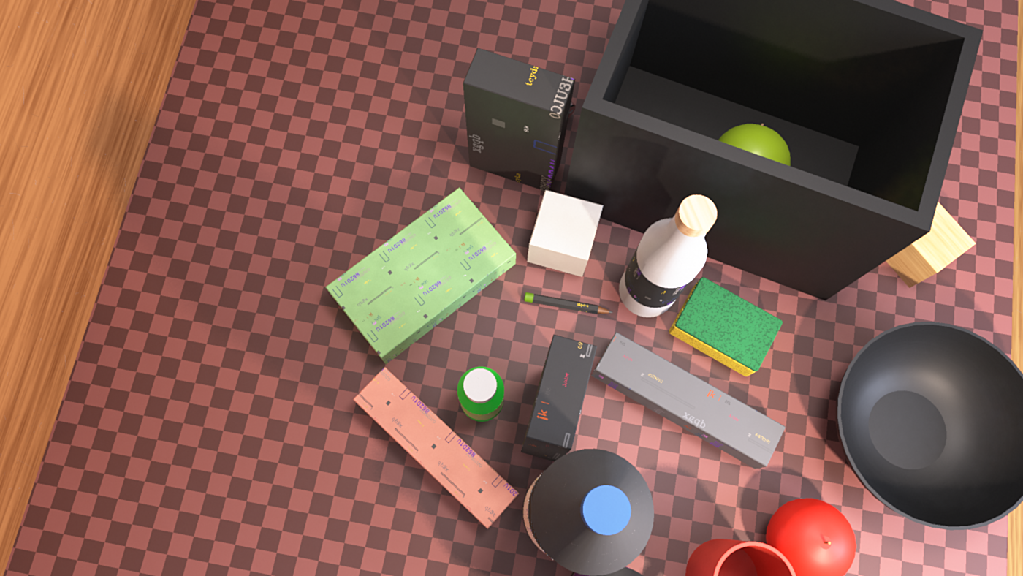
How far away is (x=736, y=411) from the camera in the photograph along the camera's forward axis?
80.1 cm

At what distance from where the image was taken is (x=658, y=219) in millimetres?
840

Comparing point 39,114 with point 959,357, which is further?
point 959,357

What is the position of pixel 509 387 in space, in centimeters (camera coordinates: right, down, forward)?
(-0.2, 10.2, 84.3)

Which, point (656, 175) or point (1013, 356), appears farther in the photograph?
point (1013, 356)

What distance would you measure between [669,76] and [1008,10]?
1.387 feet

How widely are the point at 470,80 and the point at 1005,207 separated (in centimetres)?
61.6

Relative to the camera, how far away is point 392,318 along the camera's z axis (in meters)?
0.82

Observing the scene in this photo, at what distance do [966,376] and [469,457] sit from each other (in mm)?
507

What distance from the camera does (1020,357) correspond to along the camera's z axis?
4.911ft

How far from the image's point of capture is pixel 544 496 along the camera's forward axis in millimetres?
575

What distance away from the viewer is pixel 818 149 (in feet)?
3.01

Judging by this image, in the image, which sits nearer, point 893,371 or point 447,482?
point 447,482

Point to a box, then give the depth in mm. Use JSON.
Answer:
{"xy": [516, 118], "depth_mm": 763}

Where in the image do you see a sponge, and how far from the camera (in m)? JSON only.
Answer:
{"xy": [725, 327], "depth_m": 0.825}

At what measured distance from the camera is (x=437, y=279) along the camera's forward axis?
83.4 cm

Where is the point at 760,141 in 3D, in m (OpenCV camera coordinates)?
(0.253, -0.149, 0.830)

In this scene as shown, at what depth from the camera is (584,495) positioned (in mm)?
532

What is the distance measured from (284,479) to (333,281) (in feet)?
0.67
